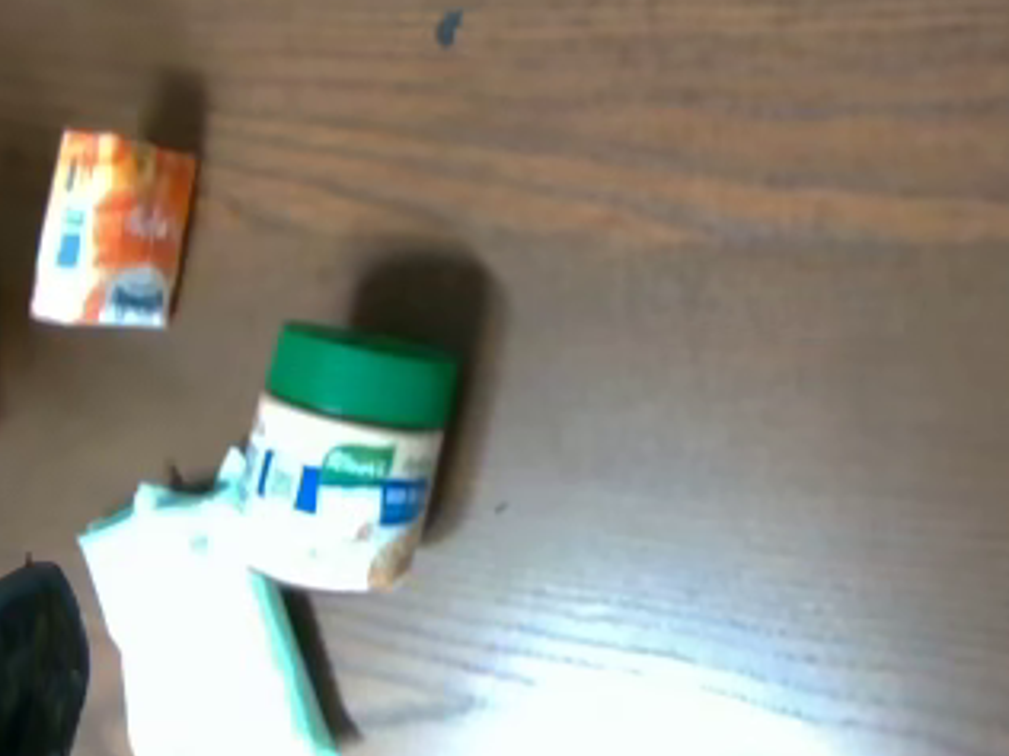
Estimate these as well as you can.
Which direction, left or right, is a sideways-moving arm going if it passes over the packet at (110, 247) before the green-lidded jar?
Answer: Right
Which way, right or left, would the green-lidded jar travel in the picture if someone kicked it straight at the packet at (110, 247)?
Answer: Left
